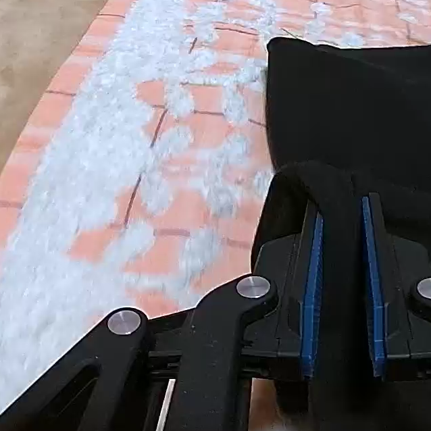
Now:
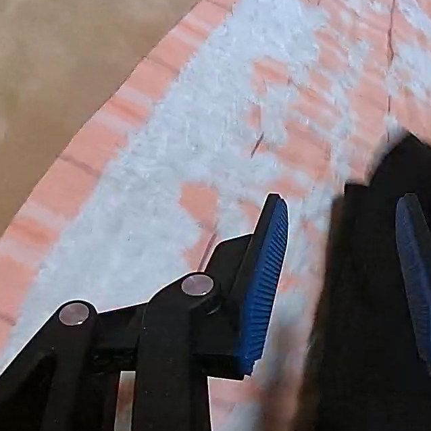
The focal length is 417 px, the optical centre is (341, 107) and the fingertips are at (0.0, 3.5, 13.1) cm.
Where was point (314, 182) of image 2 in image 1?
[245, 58]
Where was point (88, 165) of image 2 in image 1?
[65, 91]
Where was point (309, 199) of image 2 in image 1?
[241, 70]
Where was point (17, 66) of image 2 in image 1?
[7, 51]
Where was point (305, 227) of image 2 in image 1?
[240, 90]
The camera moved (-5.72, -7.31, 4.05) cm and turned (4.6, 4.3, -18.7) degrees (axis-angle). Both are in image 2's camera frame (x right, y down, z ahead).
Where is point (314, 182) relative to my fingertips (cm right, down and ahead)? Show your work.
Same point in image 1: (245, 58)
Lens distortion: small
Corrected for the turn = (245, 58) rotated by (-4.6, -4.3, 18.7) degrees = (229, 57)
Parallax in y = 57 - 182 = -125 px
Pixels from centre = 57 - 107 = -50 px
Depth = (focal length × move down - pixels from centre × move ahead) / parallax = (417 × (-7.31) - (-50) × 4.05) / (-125) = (-3048.27 - (-202.5)) / (-125) = -2845.77 / (-125) = 22.8 cm
Right of the camera = (x - centre x) × depth / focal length = (314 - 341) × 22.8 / 417 = -1.5 cm
Down from the camera = (y - centre y) × depth / focal length = (182 - 107) × 22.8 / 417 = 4.1 cm
From the fingertips = (right, down, depth) - fingertips = (-1.5, 4.1, 22.8) - (0.0, 3.5, 13.1) = (-1.5, 0.6, 9.7) cm
If I closed now, would that point be between the fingertips? no
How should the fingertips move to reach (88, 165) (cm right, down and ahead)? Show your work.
Same point in image 1: (65, 91)
Lens distortion: too large to triangulate
Estimated depth ≈ 15.6 cm
Right of the camera ≈ -11.0 cm
Down from the camera ≈ 2.5 cm
From the fingertips = (right, down, depth) - fingertips = (-11.0, 2.5, 15.6) - (0.0, 3.5, 13.1) = (-11.0, -1.0, 2.5) cm
If I closed now, would that point be between the fingertips? no
